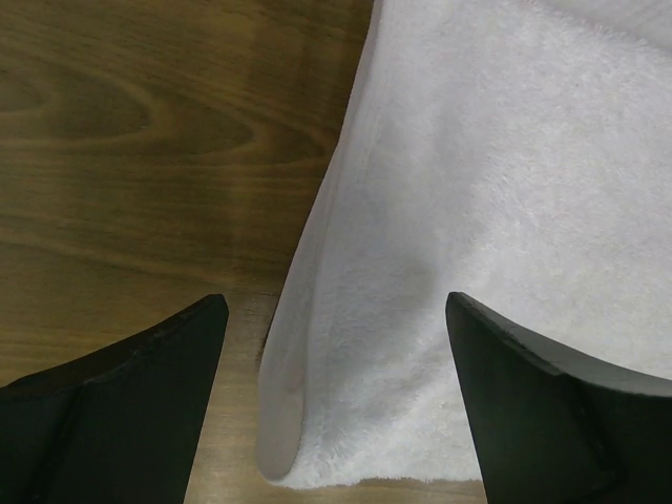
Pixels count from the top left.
Give the depth of the white towel at <504, 210> relative to the camera. In cm, please. A rough figure will do.

17 cm

Camera-to-wooden table at <158, 127> range? In cm, please. A rough figure will do.

15 cm

how far apart the point at <562, 322> and the white towel at <504, 210>
In cm, please. A rough figure will do.

6 cm

closer one? the point at <204, 383> / the point at <555, 50>

The point at <204, 383>

please estimate depth for the point at <483, 464>
In cm, please. A rough figure will do.

11 cm

Report the depth value at the point at <341, 385>. In cm, please. A rough figure will do.

16 cm

Which of the point at <150, 228> and the point at <562, 322> is at the greater distance from the camera?

The point at <562, 322>

